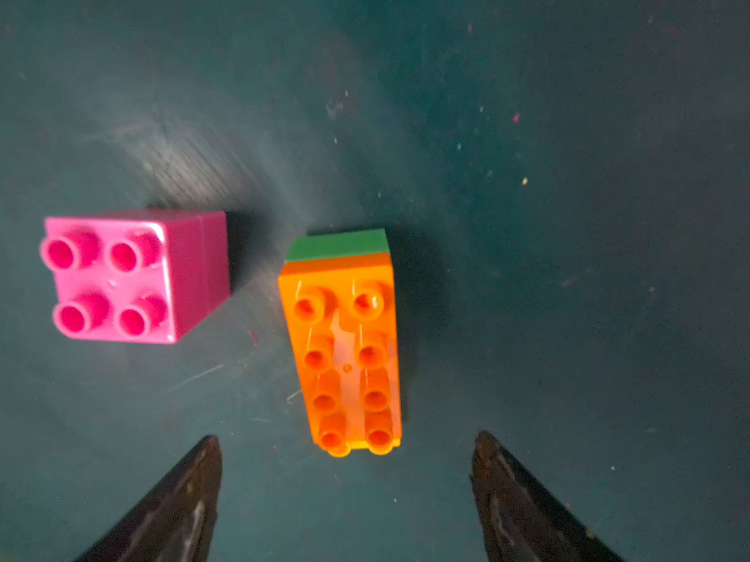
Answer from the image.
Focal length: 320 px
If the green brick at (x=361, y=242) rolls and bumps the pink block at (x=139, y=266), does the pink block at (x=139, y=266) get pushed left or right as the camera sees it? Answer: Left
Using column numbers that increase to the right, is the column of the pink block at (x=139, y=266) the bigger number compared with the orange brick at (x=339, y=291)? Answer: No
